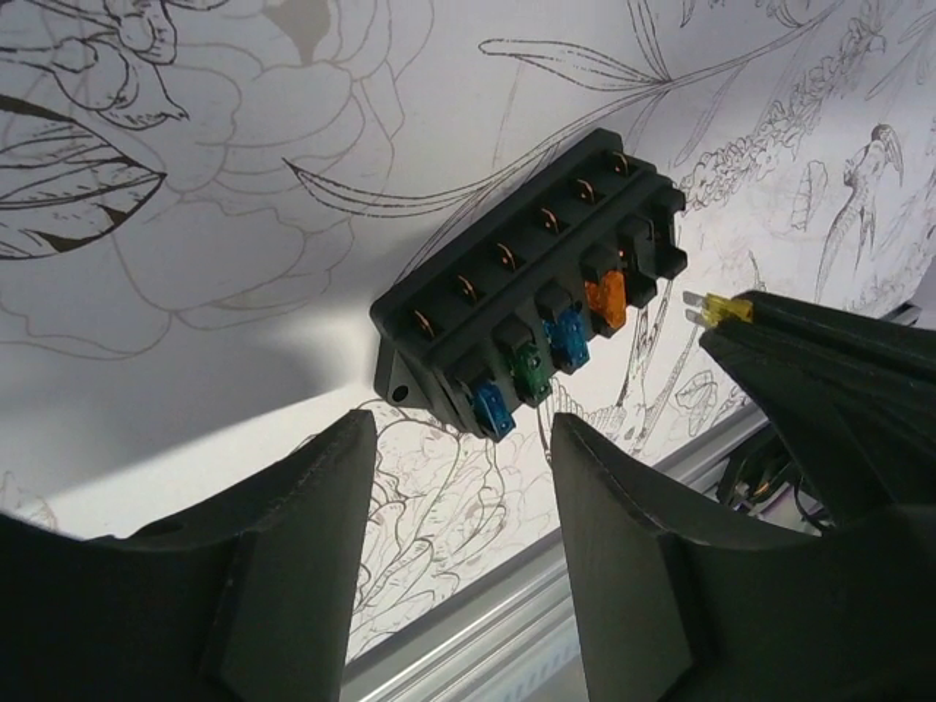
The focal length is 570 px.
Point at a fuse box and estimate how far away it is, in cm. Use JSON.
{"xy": [502, 313], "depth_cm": 14.9}
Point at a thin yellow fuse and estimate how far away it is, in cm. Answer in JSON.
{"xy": [717, 307], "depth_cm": 15.4}
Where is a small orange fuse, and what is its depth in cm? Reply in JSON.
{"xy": [606, 296], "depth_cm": 16.1}
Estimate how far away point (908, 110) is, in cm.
33.8
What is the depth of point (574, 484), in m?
0.114
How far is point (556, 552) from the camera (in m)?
0.309
